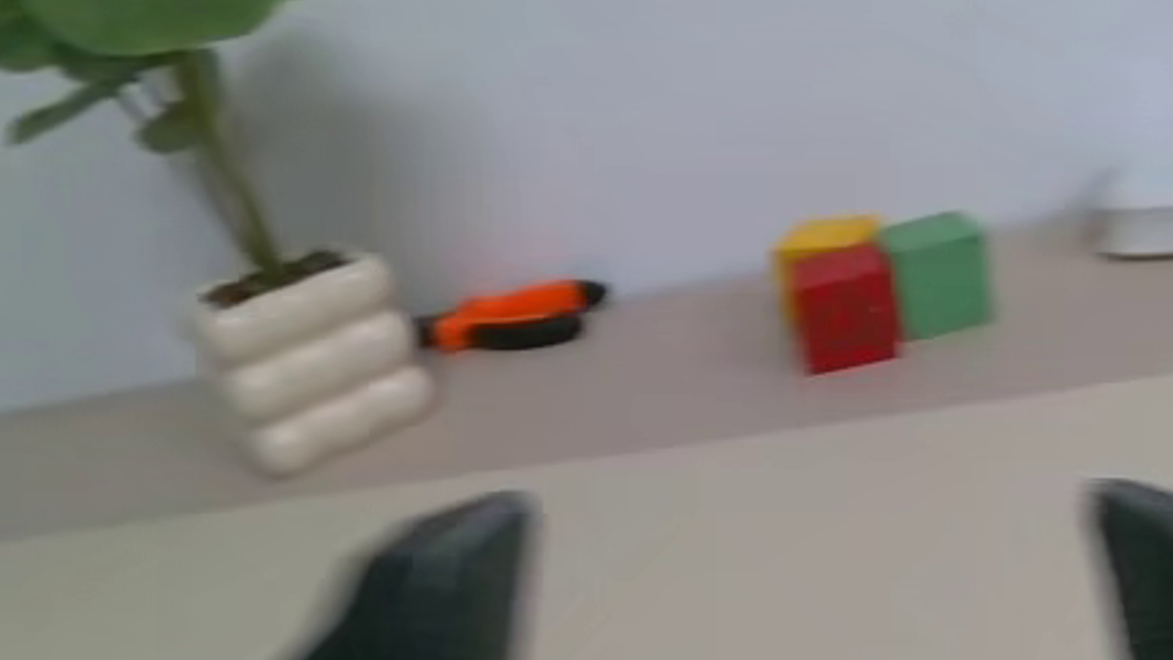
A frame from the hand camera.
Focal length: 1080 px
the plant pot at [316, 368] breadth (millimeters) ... 87
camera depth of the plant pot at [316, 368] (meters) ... 0.47
